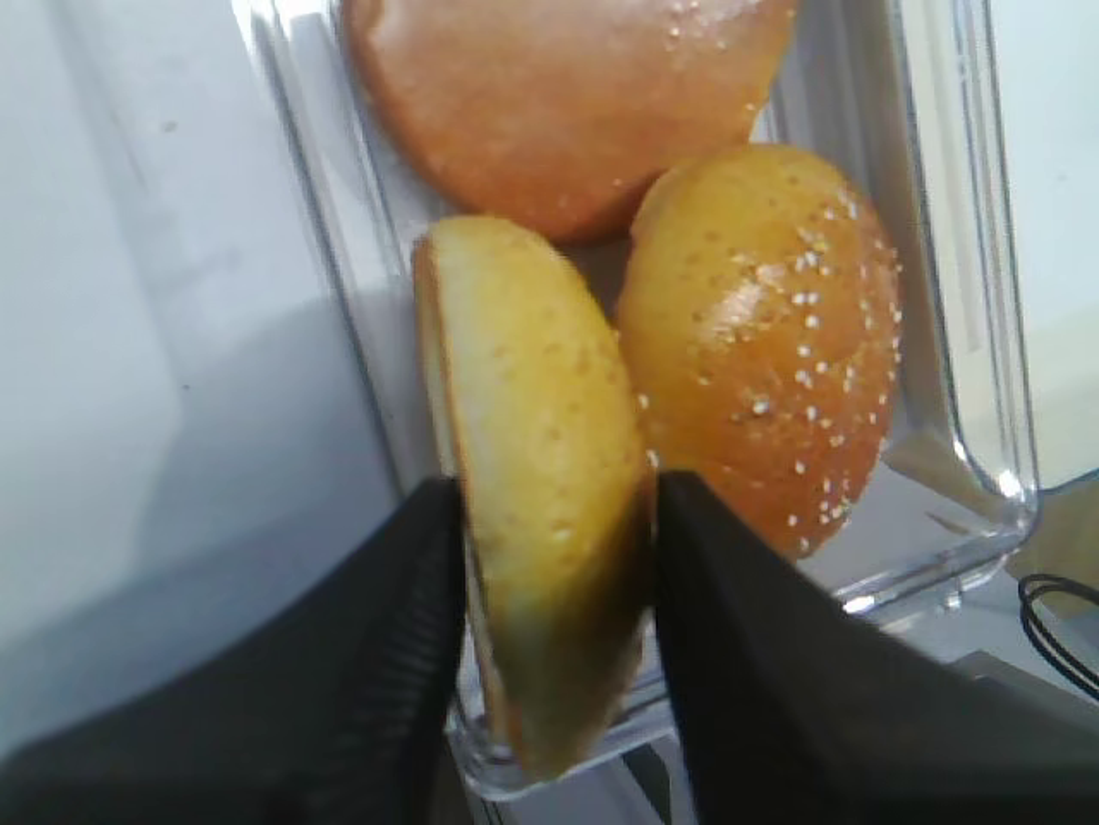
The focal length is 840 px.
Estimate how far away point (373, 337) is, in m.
0.184
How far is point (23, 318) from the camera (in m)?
0.165
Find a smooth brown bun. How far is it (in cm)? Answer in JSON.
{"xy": [540, 110], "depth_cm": 16.4}
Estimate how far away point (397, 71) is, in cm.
15.8
